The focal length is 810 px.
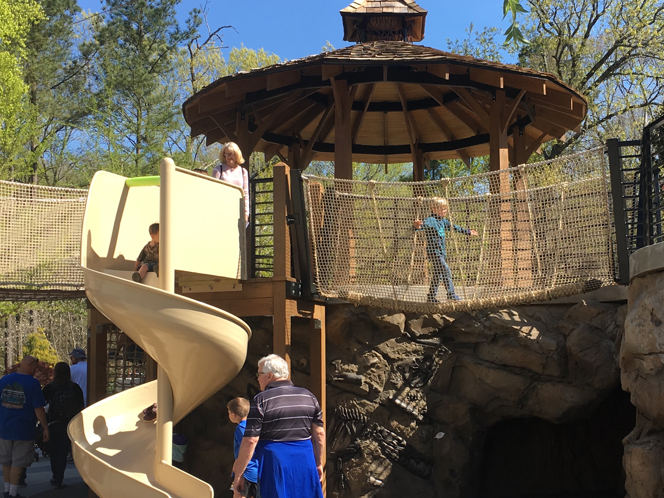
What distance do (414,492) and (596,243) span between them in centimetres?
428

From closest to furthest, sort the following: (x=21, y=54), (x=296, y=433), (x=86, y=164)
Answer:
(x=296, y=433)
(x=21, y=54)
(x=86, y=164)

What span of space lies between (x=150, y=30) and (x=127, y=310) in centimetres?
2535

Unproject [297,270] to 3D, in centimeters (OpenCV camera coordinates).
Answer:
(-39, 25, 951)

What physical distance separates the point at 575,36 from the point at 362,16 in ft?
38.7

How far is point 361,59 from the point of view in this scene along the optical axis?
441 inches

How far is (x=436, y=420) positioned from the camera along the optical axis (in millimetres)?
10595

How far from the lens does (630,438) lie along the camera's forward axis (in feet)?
23.4

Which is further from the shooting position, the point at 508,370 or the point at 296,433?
the point at 508,370

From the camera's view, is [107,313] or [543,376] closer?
[107,313]

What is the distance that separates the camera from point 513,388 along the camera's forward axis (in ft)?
34.1

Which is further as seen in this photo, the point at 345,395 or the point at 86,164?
the point at 86,164

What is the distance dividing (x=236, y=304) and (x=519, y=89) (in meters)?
5.37

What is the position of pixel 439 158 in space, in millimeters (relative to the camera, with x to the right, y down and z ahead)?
(2092, -1743, 15714)

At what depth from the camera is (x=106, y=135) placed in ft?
97.9

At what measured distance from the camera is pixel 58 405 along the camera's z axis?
38.7 feet

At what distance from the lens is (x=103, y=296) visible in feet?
24.5

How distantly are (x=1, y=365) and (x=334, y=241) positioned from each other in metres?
22.5

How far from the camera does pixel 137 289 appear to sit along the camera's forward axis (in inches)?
288

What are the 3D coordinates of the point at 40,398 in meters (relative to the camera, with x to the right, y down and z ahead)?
(-3.65, 1.89, 10.41)

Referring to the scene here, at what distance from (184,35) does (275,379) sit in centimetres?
2689

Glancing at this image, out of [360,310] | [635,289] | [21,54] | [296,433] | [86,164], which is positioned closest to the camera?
[296,433]

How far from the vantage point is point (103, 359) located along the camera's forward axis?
421 inches
